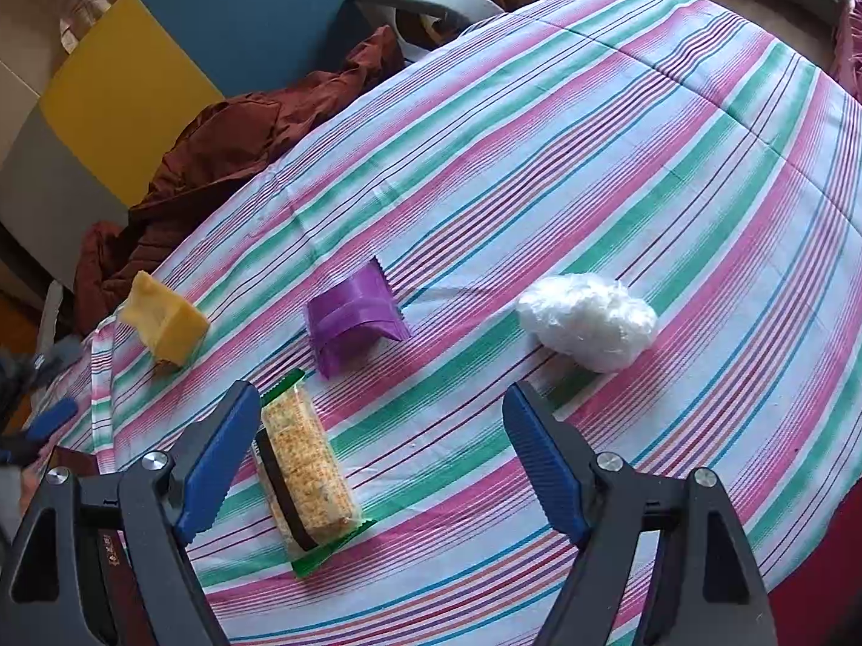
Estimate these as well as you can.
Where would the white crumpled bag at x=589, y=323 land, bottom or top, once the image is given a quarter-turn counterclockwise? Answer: Top
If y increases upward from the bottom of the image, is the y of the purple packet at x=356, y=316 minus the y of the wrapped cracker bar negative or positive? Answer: Positive
